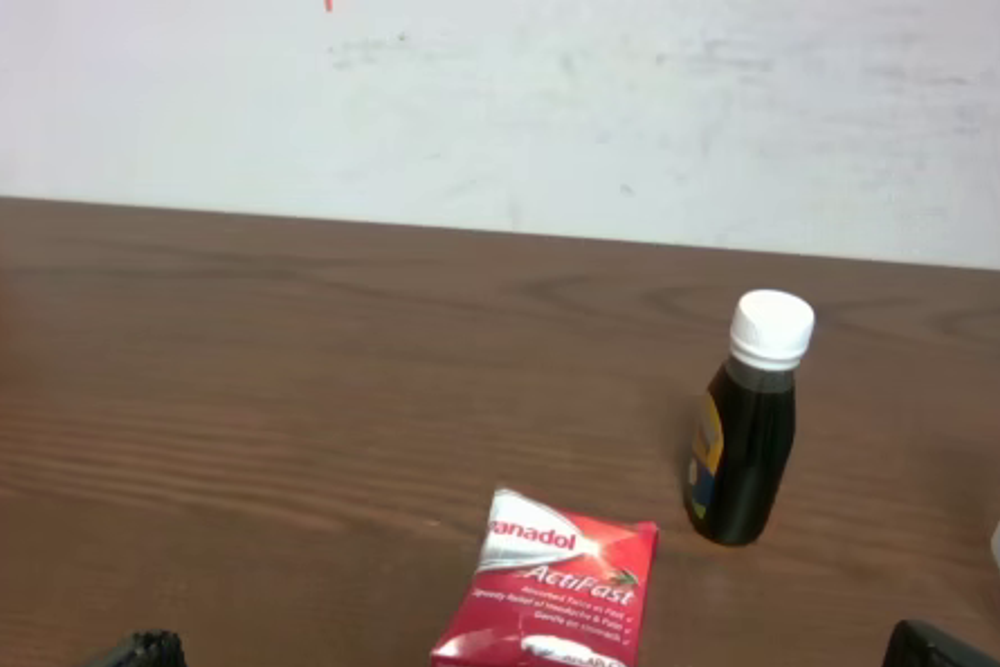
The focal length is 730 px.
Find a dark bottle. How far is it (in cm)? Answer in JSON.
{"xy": [744, 423], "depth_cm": 28.9}
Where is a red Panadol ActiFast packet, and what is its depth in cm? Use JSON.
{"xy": [547, 618], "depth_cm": 24.9}
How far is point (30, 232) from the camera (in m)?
0.575
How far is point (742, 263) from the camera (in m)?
0.566
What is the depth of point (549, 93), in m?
0.520
